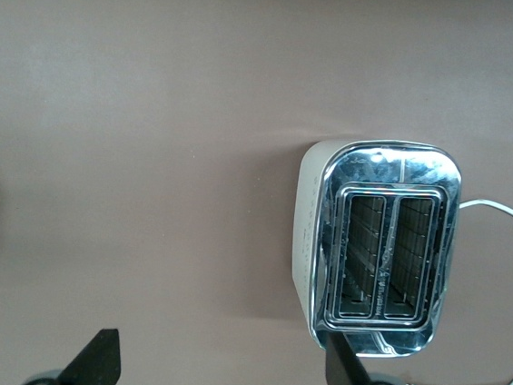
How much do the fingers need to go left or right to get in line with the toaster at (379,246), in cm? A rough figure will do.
16 centimeters to the right.
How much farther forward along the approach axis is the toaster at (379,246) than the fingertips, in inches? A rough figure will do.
9 inches.
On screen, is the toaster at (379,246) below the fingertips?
No.
